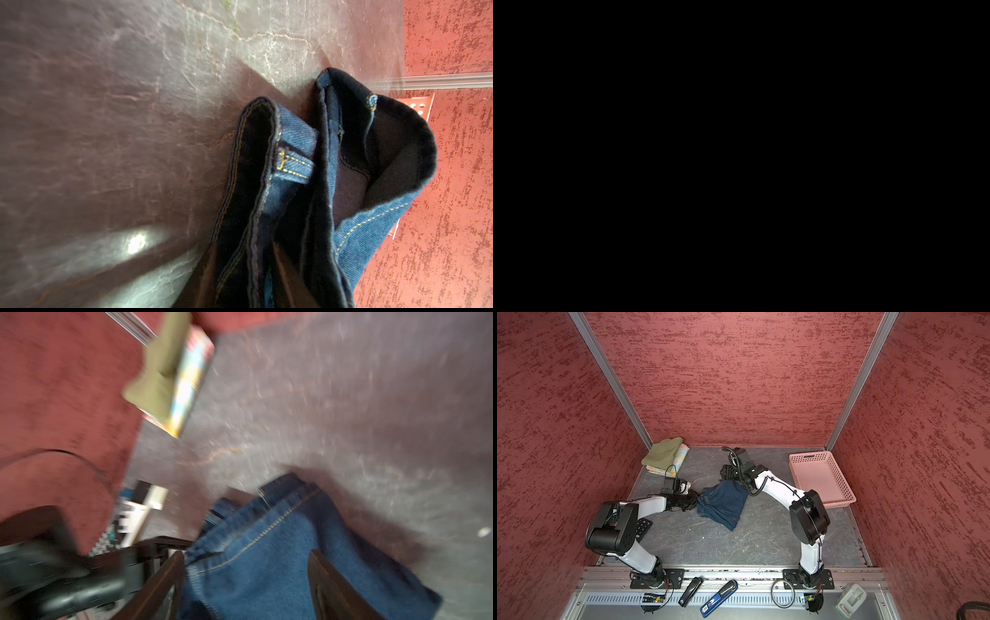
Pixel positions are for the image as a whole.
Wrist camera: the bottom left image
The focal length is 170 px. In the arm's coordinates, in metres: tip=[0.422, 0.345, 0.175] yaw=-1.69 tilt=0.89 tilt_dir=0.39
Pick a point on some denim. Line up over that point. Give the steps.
Denim: pixel (253, 565)
Where the gripper would land: (296, 540)
Error right in the image ≈ -0.048 m
Error up in the image ≈ -0.027 m
Image right, in the arm's axes = (cos(yaw), sin(yaw)) = (cos(-1.69), sin(-1.69)) = (-0.119, -0.993)
Image up, in the arm's axes = (-sin(yaw), cos(yaw)) = (0.993, -0.119)
Move = error right * image right + error up * image up = -0.048 * (-0.119, -0.993) + (-0.027) * (0.993, -0.119) = (-0.021, 0.051) m
Goal = tip + move = (0.422, 0.345) + (-0.021, 0.051) = (0.401, 0.396) m
Distance to move = sqrt((-0.021)^2 + 0.051^2) = 0.055 m
Lined up before moving (within 0.02 m)? 0.055 >= 0.02, so no
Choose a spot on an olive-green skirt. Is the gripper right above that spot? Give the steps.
Olive-green skirt: pixel (160, 378)
Where the gripper would land: (296, 540)
Error right in the image ≈ -0.268 m
Error up in the image ≈ 0.293 m
Image right, in the arm's axes = (cos(yaw), sin(yaw)) = (cos(-1.69), sin(-1.69)) = (-0.119, -0.993)
Image up, in the arm's axes = (-sin(yaw), cos(yaw)) = (0.993, -0.119)
Move = error right * image right + error up * image up = -0.268 * (-0.119, -0.993) + 0.293 * (0.993, -0.119) = (0.323, 0.231) m
Goal = tip + move = (0.422, 0.345) + (0.323, 0.231) = (0.745, 0.576) m
Distance to move = sqrt(0.323^2 + 0.231^2) = 0.397 m
Lined up (within 0.02 m)? 0.397 >= 0.02, so no
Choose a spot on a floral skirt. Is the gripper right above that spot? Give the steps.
Floral skirt: pixel (188, 386)
Where the gripper would land: (296, 540)
Error right in the image ≈ -0.229 m
Error up in the image ≈ 0.290 m
Image right, in the arm's axes = (cos(yaw), sin(yaw)) = (cos(-1.69), sin(-1.69)) = (-0.119, -0.993)
Image up, in the arm's axes = (-sin(yaw), cos(yaw)) = (0.993, -0.119)
Move = error right * image right + error up * image up = -0.229 * (-0.119, -0.993) + 0.290 * (0.993, -0.119) = (0.315, 0.193) m
Goal = tip + move = (0.422, 0.345) + (0.315, 0.193) = (0.737, 0.538) m
Distance to move = sqrt(0.315^2 + 0.193^2) = 0.369 m
Lined up (within 0.02 m)? 0.369 >= 0.02, so no
